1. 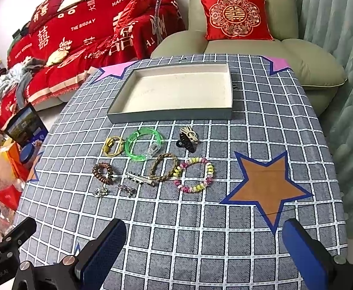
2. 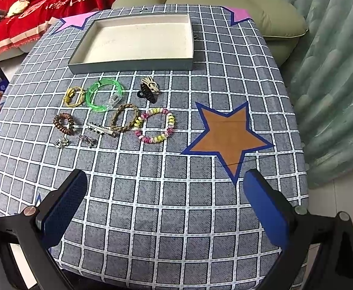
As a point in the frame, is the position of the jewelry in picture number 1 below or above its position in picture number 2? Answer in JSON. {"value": "below"}
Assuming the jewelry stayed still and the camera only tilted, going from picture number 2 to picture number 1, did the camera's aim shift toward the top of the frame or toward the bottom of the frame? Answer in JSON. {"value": "toward the top of the frame"}
